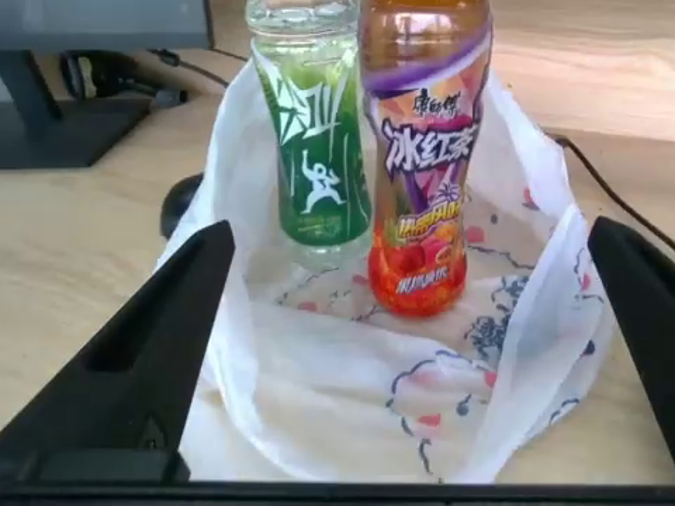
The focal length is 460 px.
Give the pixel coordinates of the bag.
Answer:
(397, 401)

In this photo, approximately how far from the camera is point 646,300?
0.303 feet

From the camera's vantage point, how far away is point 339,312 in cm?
31.6

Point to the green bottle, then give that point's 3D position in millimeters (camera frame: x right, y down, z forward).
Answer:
[305, 155], at (-21, -66, 314)

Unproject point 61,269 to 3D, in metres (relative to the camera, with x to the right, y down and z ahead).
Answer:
(-0.219, 0.013, 0.388)

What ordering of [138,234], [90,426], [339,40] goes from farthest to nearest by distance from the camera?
[138,234], [339,40], [90,426]

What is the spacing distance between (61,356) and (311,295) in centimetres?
16.3

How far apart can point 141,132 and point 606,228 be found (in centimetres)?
60.4

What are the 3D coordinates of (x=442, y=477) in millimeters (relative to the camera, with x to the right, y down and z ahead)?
(49, 104, 210)

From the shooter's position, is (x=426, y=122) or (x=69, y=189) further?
(x=69, y=189)

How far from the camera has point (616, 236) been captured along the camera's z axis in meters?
0.108

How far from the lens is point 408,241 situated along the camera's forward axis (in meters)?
0.273

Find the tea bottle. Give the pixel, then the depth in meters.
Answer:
(422, 169), 0.239 meters

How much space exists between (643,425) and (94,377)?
26.2cm

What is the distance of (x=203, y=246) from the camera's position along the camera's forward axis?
111 mm

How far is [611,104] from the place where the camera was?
494mm

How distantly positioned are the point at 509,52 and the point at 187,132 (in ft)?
1.310

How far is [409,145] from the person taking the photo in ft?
0.758

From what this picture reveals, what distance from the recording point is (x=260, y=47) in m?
0.277

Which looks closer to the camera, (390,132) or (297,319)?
(390,132)
